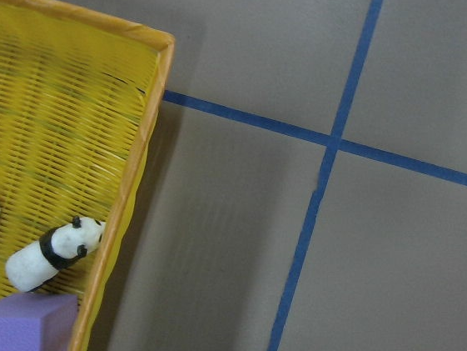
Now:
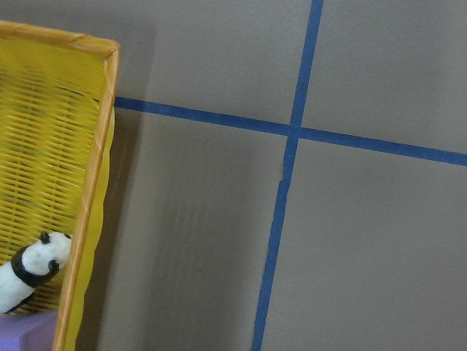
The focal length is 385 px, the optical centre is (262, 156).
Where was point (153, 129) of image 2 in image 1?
[192, 125]
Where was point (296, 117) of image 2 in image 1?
[338, 129]
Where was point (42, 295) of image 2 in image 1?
[63, 277]
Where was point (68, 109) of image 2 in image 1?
[110, 95]
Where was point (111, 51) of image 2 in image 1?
[166, 44]
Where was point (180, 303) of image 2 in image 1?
[199, 302]
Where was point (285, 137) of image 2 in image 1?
[324, 148]
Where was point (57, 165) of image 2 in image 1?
[93, 150]
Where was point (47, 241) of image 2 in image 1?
[79, 225]
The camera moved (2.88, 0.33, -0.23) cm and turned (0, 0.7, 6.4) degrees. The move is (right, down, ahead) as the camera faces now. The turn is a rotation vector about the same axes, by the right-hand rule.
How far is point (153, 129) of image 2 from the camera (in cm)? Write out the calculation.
Same point in image 1: (192, 125)
Lens distortion: small
With the camera's turn undone = (192, 125) rotated by (0, -0.7, -6.4) degrees = (184, 133)
Disparity in x = 184 - 153 = 31 px
Pixels from centre = 184 - 262 = -78 px
Depth = (focal length * move right - pixels from centre * move ahead) / disparity = (385 * 2.88 - (-78) * (-0.23)) / 31 = (1108.8 - 17.94) / 31 = 1090.86 / 31 = 35.2 cm
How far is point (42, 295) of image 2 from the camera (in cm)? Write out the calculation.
Same point in image 1: (63, 277)
Lens distortion: small
With the camera's turn undone = (63, 277) rotated by (0, -0.7, -6.4) degrees = (72, 300)
Disparity in x = 72 - 42 = 30 px
Pixels from centre = 72 - 262 = -190 px
Depth = (focal length * move right - pixels from centre * move ahead) / disparity = (385 * 2.88 - (-190) * (-0.23)) / 30 = (1108.8 - 43.7) / 30 = 1065.1 / 30 = 35.5 cm
